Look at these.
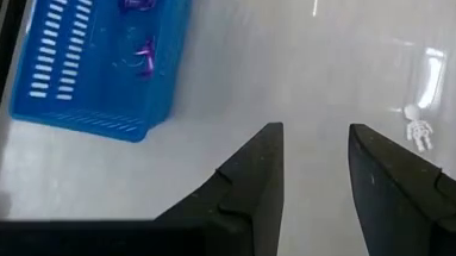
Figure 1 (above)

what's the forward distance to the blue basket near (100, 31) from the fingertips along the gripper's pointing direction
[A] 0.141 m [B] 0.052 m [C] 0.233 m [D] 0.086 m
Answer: [C] 0.233 m
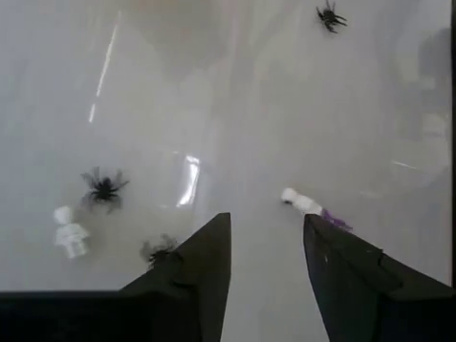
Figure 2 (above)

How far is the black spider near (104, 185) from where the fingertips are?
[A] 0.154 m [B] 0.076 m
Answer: [A] 0.154 m
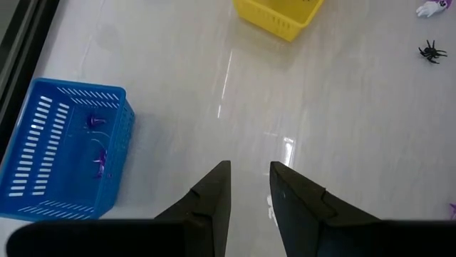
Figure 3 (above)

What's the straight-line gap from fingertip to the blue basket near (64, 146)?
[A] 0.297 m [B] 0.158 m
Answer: [A] 0.297 m
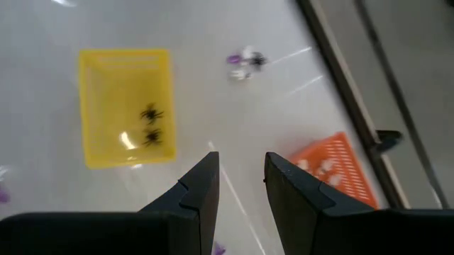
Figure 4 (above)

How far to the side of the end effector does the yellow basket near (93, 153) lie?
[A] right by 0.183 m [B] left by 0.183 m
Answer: [B] left by 0.183 m
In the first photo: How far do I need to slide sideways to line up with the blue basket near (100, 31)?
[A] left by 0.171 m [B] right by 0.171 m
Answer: [A] left by 0.171 m
